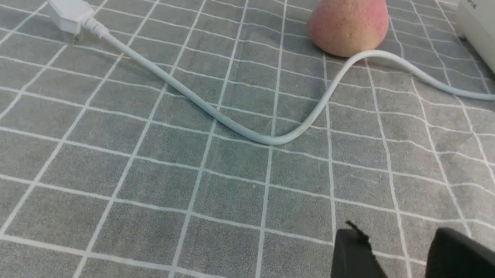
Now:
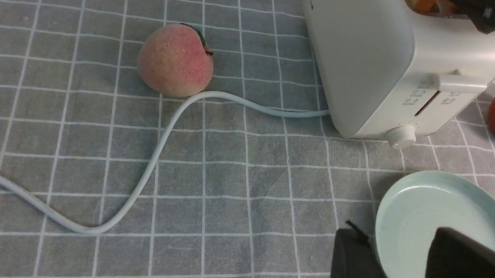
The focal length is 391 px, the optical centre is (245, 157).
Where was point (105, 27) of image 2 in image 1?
[267, 7]
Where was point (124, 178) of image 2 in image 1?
[294, 109]
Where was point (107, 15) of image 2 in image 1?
[268, 1]
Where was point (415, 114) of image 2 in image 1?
out of view
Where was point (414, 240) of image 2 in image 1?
out of view
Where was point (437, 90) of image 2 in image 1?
out of view
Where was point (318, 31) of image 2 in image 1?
[487, 16]
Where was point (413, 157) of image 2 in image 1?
out of view
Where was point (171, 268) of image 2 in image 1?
[357, 196]
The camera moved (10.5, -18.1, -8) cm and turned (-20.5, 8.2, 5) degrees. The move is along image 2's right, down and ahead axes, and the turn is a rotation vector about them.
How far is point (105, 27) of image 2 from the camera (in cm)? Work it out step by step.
Match in image 1: (267, 7)
Lens distortion: small
With the camera's turn undone = (267, 7) rotated by (20.5, -8.2, -5) degrees = (185, -189)
Parallax in y = -189 - 27 = -216 px
Pixels from centre = -189 - 157 = -346 px
Depth = (focal length * move down - pixels from centre * move ahead) / parallax = (391 * (-18.1) - (-346) * (-8)) / (-216) = (-7077.1 - 2768) / (-216) = -9845.1 / (-216) = 45.6 cm
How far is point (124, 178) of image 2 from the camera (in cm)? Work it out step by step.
Match in image 1: (294, 109)
Lens distortion: small
With the camera's turn undone = (294, 109) rotated by (20.5, -8.2, -5) degrees = (228, -48)
Parallax in y = -48 - 178 = -226 px
Pixels from centre = -48 - 157 = -205 px
Depth = (focal length * move down - pixels from centre * move ahead) / parallax = (391 * (-18.1) - (-205) * (-8)) / (-226) = (-7077.1 - 1640) / (-226) = -8717.1 / (-226) = 38.6 cm
